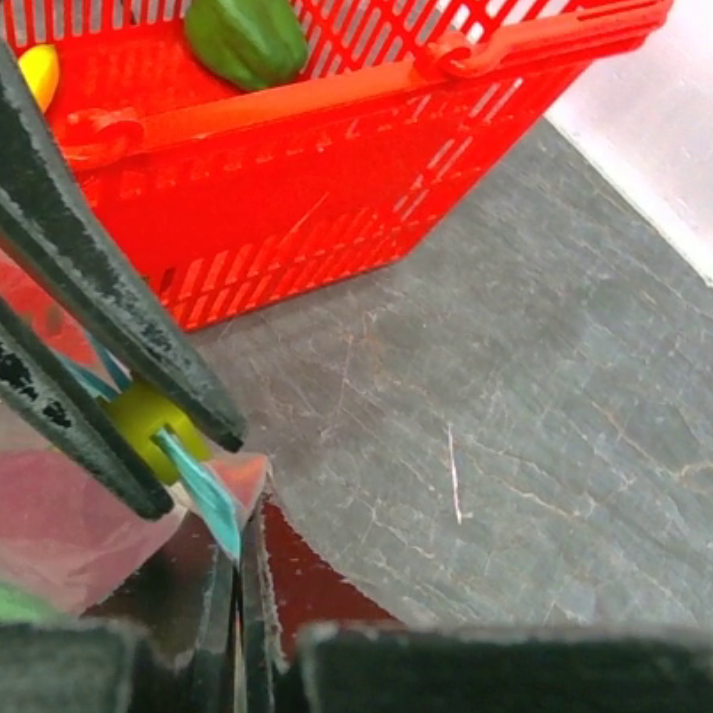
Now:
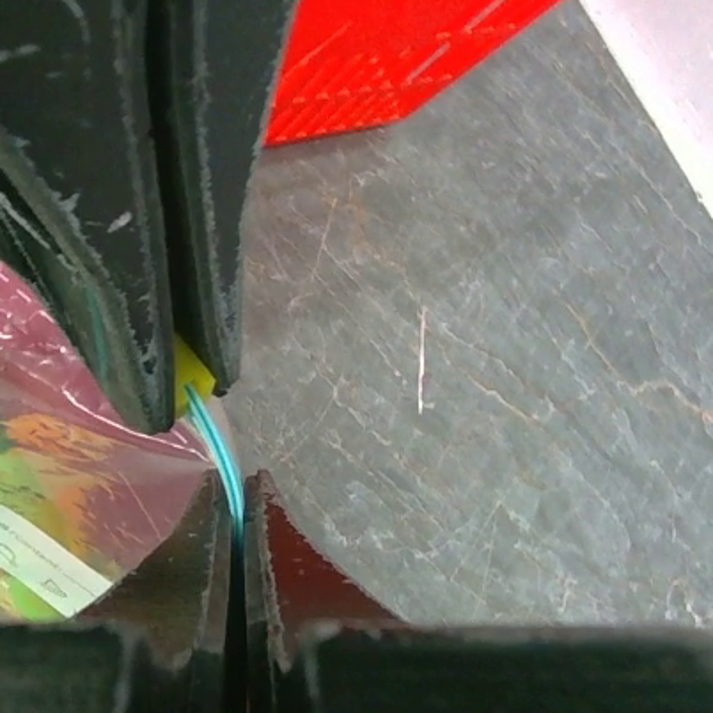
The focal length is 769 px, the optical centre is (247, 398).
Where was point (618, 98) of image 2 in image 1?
[608, 205]
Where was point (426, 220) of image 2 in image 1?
[440, 343]
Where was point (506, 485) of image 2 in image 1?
[558, 584]
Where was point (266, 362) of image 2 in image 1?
[305, 493]
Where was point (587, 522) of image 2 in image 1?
[651, 613]
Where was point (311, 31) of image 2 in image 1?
[293, 206]
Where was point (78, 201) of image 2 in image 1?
moved
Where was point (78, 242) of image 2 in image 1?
moved
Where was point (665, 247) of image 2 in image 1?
[682, 333]
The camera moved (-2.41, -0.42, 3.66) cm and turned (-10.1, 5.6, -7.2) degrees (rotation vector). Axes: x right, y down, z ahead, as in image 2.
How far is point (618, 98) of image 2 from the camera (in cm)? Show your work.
In image 1: (608, 205)
Lens distortion: small
Without the rotation = (608, 205) rotated by (10.1, -5.6, 7.2) degrees = (567, 109)
Shift in x = 567 - 618 = -51 px
Pixels from centre = 567 - 247 = 320 px
Depth = (focal length * move right - pixels from centre * move ahead) / shift = (769 * (-2.41) - 320 * 3.66) / (-51) = (-1853.29 - 1171.2) / (-51) = -3024.49 / (-51) = 59.3 cm
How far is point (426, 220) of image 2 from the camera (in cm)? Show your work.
In image 1: (440, 343)
Lens distortion: small
Without the rotation = (440, 343) rotated by (10.1, -5.6, 7.2) degrees = (380, 227)
Shift in x = 380 - 426 = -46 px
Pixels from centre = 380 - 247 = 133 px
Depth = (focal length * move right - pixels from centre * move ahead) / shift = (769 * (-2.41) - 133 * 3.66) / (-46) = (-1853.29 - 486.78) / (-46) = -2340.07 / (-46) = 50.9 cm
